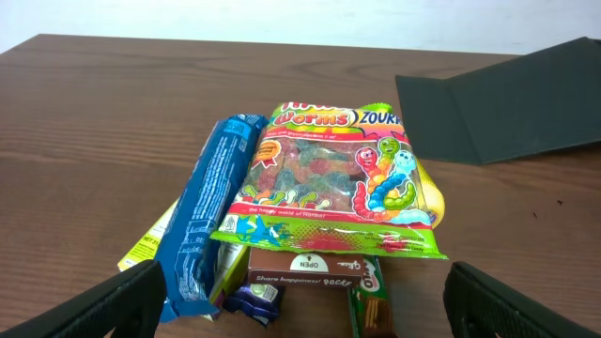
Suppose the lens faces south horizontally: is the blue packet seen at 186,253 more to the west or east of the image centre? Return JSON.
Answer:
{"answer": "east"}
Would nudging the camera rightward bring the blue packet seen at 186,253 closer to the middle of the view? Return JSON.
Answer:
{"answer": "no"}
